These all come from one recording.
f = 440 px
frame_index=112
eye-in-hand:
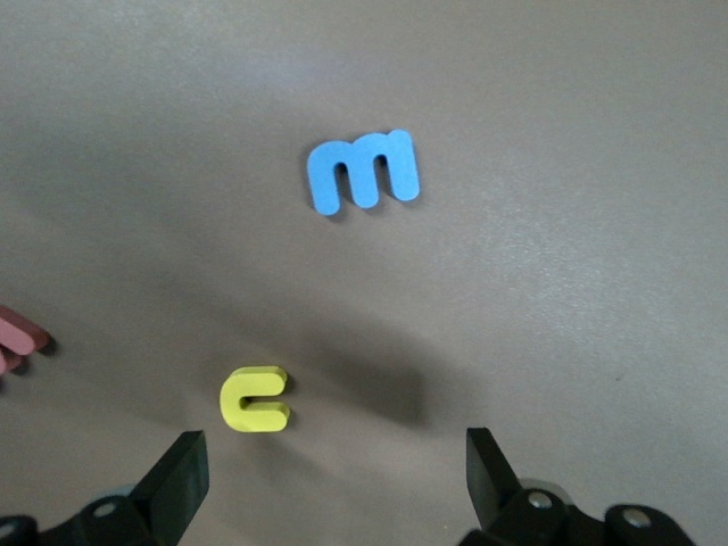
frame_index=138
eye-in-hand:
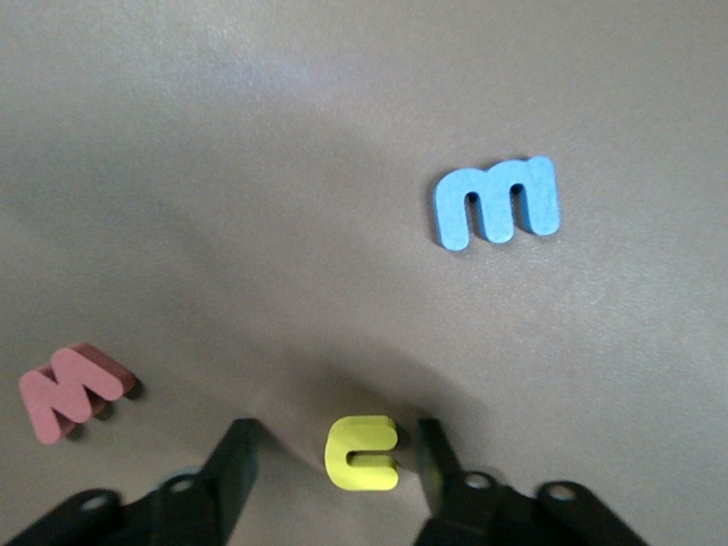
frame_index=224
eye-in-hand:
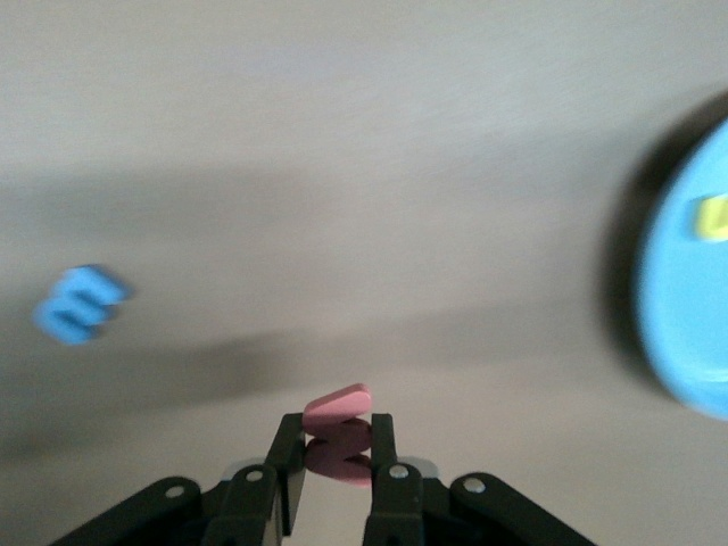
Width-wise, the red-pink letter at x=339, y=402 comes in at 21 millimeters.
